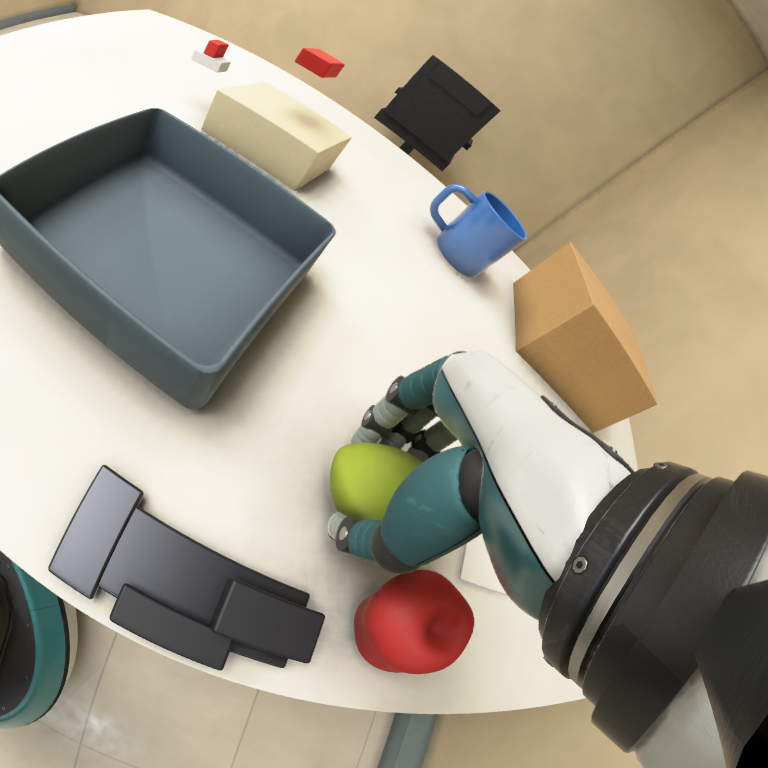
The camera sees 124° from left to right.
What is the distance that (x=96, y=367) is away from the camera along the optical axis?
14.4cm

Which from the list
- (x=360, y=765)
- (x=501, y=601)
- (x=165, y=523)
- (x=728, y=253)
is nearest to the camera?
(x=165, y=523)

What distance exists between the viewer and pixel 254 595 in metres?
0.131

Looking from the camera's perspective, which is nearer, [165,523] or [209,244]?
[165,523]

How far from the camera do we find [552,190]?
2005mm

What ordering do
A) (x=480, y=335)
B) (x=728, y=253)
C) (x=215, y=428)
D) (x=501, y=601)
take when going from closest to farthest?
(x=215, y=428) → (x=501, y=601) → (x=480, y=335) → (x=728, y=253)

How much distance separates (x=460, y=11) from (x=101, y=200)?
247.0 cm

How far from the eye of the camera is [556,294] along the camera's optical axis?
415 millimetres

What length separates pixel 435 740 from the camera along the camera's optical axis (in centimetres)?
72.4

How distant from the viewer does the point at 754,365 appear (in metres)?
0.623

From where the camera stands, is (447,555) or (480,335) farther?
(480,335)

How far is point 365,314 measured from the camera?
0.285 meters

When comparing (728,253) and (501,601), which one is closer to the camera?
(501,601)

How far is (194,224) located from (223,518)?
0.657 ft

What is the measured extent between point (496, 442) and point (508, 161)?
2.535m

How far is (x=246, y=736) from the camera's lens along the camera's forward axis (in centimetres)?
55.3

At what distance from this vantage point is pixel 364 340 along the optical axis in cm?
27.2

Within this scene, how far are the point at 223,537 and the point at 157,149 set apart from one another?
0.953ft

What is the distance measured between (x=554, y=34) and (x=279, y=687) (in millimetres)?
2718

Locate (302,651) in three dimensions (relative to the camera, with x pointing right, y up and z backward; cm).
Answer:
(-3.8, -12.5, -12.9)

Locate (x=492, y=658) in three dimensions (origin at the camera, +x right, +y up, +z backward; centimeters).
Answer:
(8.5, -21.6, -21.1)

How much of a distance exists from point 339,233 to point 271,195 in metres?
0.101

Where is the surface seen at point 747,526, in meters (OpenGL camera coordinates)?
(0.057, -0.022, -0.031)
